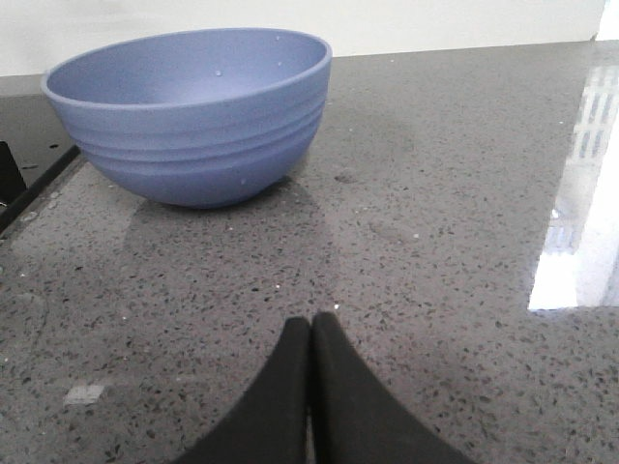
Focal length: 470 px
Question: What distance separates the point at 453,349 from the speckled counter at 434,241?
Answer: 6.7 centimeters.

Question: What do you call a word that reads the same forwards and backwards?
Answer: A word that reads the same in both directions is called a palindrome.

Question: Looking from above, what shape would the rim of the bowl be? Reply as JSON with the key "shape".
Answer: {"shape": "round"}

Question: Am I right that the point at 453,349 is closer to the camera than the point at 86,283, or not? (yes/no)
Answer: Yes.

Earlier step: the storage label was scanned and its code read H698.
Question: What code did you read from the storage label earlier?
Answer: The code on the storage label was H698.

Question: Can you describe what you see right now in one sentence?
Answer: A blue bowl with ridges around its side sits on a shiny speckled stone counter, with dark gripper fingers reaching in from the bottom.

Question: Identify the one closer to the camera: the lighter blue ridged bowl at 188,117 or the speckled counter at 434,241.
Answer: The lighter blue ridged bowl.

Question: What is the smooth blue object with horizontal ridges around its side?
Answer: A bowl

